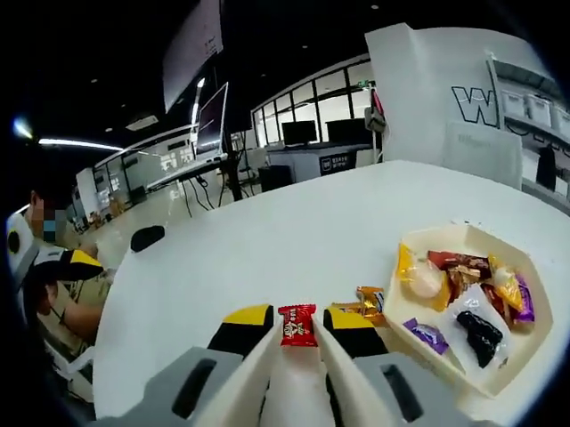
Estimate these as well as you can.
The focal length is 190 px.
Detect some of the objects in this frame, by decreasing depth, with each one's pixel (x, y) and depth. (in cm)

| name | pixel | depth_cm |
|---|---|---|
| computer monitor | [346, 131] | 302.5 |
| computer monitor | [299, 132] | 254.2 |
| computer monitor | [209, 139] | 56.2 |
| black computer mouse | [142, 238] | 31.7 |
| yellow wrapped snack | [371, 298] | 14.9 |
| yellow wrapped snack | [348, 307] | 14.7 |
| yellow wrapped snack | [430, 284] | 12.0 |
| purple candy packet | [427, 334] | 8.9 |

